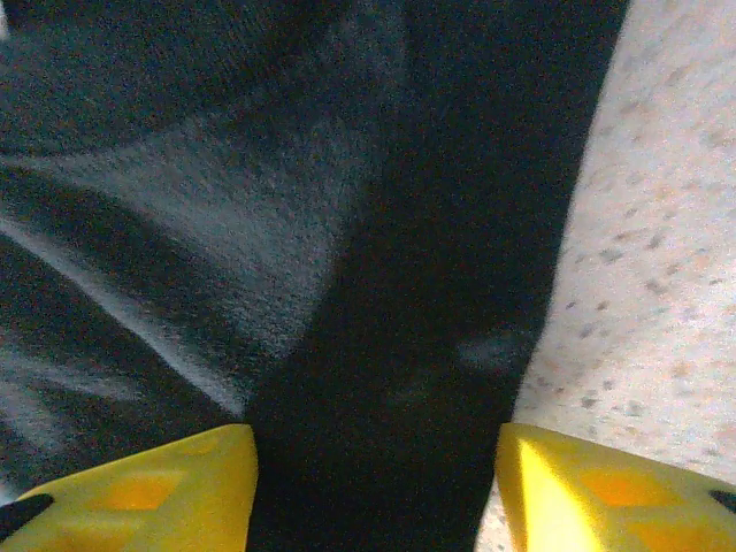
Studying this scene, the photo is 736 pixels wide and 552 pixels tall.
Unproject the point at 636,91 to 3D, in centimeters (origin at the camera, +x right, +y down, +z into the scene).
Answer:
(6.1, -4.3, 10.2)

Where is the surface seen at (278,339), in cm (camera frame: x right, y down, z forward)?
(-2.2, 1.5, 11.1)

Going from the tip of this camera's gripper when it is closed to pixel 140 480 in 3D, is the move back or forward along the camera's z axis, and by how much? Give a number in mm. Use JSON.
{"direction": "back", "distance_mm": 22}

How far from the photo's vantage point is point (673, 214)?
10.1cm

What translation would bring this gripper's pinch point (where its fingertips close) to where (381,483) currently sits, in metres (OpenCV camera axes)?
(0.001, 0.014, 0.015)

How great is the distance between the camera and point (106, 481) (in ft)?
0.225

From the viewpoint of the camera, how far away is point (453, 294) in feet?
0.355

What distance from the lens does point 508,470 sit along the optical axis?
88mm

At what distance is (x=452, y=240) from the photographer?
0.354 ft

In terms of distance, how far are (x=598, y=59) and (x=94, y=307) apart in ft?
0.458

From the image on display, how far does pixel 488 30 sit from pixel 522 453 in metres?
0.095

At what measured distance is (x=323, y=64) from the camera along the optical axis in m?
0.111

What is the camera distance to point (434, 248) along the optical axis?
0.108 m

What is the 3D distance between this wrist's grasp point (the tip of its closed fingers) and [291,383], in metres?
0.028

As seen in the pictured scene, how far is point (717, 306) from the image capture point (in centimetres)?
9.9

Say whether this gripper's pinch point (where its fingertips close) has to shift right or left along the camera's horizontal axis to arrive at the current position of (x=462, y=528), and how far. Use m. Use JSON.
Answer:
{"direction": "right", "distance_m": 0.021}

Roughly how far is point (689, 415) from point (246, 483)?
0.321ft

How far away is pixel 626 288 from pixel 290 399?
84 mm

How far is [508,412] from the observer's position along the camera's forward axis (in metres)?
0.108

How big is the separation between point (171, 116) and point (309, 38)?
0.132 feet

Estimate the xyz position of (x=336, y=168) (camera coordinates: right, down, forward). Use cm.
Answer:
(-0.8, -2.7, 10.9)

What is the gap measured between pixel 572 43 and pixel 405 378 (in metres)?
0.089
